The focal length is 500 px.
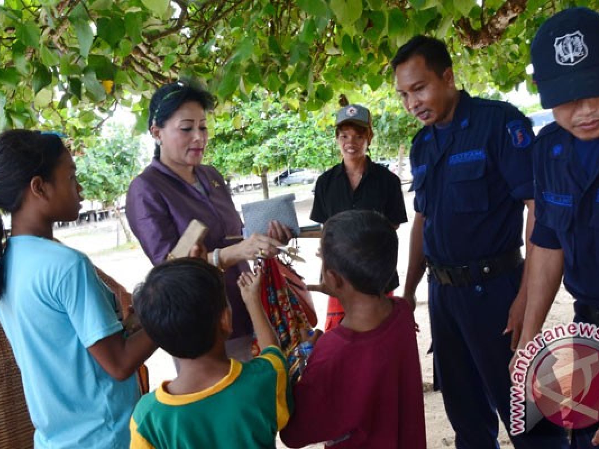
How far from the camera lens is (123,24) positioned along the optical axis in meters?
2.24

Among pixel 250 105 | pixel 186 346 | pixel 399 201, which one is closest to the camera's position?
pixel 186 346

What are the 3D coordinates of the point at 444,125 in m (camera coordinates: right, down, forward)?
(0.70, -0.48, 2.42)

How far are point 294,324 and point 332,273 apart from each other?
541mm

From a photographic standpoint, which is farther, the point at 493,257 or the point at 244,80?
the point at 244,80

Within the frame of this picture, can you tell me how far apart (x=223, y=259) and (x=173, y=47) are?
6.16 feet

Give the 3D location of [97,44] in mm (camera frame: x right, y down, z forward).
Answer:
(-1026, -919, 2569)

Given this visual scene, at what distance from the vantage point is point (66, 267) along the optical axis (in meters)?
1.49

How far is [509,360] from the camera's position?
226 centimetres

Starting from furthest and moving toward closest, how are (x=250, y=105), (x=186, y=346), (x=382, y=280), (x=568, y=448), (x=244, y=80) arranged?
(x=250, y=105), (x=244, y=80), (x=568, y=448), (x=382, y=280), (x=186, y=346)

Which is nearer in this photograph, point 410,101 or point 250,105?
point 410,101

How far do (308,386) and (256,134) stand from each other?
1387 cm

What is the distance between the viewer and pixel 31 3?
8.68 ft

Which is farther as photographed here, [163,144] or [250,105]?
[250,105]

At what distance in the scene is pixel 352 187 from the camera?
3862 mm

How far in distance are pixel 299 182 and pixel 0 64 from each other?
3175cm

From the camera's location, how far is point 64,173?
1.68 meters

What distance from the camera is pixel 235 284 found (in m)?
2.42

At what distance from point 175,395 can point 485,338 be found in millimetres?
1505

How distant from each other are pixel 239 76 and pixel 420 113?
0.94 m

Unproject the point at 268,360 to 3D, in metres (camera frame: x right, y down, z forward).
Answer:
(-0.09, 0.39, 1.46)

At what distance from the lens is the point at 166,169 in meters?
2.36

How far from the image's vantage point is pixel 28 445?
6.74 ft
